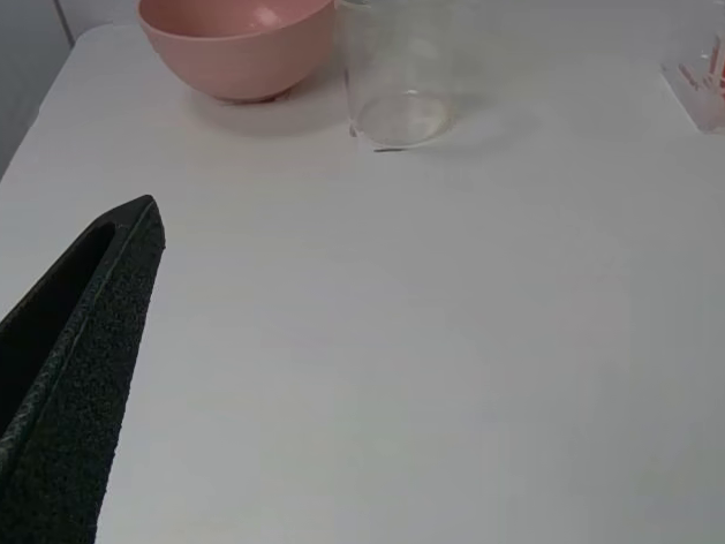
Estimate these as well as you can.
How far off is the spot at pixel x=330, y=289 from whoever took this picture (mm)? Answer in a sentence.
The distance between the lens and the spot at pixel x=330, y=289 is 422 mm.
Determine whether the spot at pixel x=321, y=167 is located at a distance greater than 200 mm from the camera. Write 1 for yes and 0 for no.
1
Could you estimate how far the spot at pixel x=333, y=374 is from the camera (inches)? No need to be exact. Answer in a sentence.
The z-distance from the camera to the spot at pixel x=333, y=374 is 15 in.
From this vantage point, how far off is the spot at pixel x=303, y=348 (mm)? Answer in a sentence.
Along the camera's viewing axis, the spot at pixel x=303, y=348 is 397 mm out.
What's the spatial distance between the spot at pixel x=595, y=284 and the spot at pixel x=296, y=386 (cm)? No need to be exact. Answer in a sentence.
A straight line from the spot at pixel x=595, y=284 to the spot at pixel x=296, y=386 would be 17 cm long.
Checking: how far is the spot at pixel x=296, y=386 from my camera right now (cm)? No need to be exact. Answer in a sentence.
The range from the camera to the spot at pixel x=296, y=386 is 38 cm.
